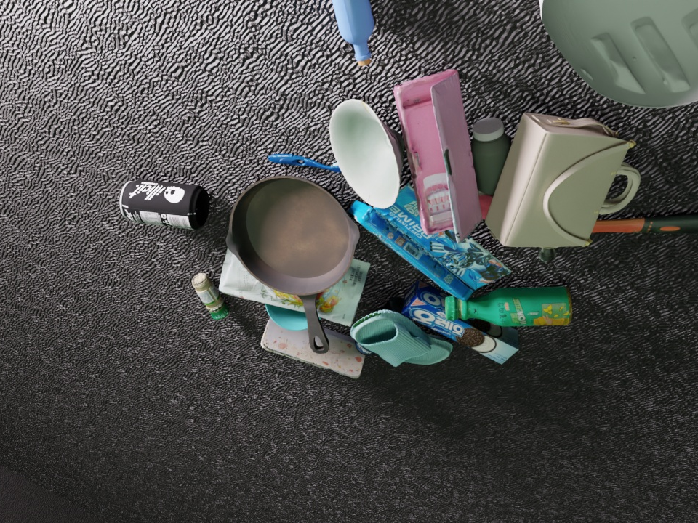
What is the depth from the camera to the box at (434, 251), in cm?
110.9
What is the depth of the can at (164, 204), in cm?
121.5
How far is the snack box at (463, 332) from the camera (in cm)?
125.9
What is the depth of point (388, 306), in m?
1.297
